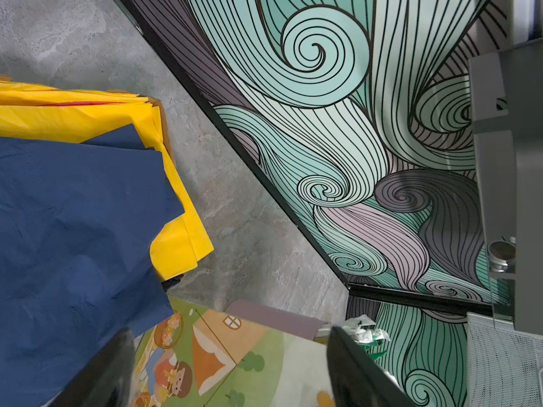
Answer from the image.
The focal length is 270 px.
- If this photo were rotated a quarter turn clockwise, which part would the blue cloth located at (x=32, y=221) end up in, bottom or top?
- Top.
- Bucketing x into two bins where bin 0 is the left half, which does the part of the blue cloth located at (x=32, y=221) fall in, column 0 or column 1?
- Column 0.
